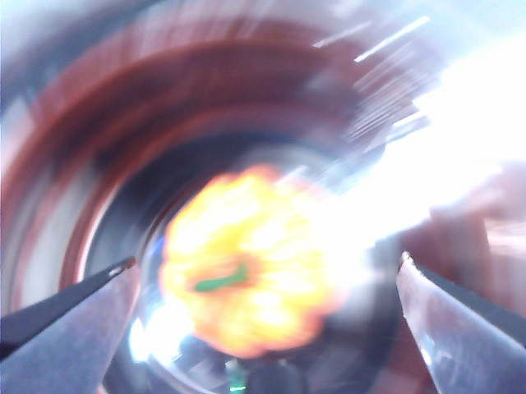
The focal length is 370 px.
Along the direction of approach, how far does the orange pumpkin at (247, 280) lie ahead of the tips, in centimeters?
Answer:
1.2 centimeters.
Relative to the claw's center line in the wrist camera, how far up or down is the orange pumpkin at (247, 280), in centimeters?
Answer:
1.3 centimeters down.
How far do I need to slide sideways to line up with the orange pumpkin at (247, 280), in centimeters?
Answer:
0.9 centimeters left.
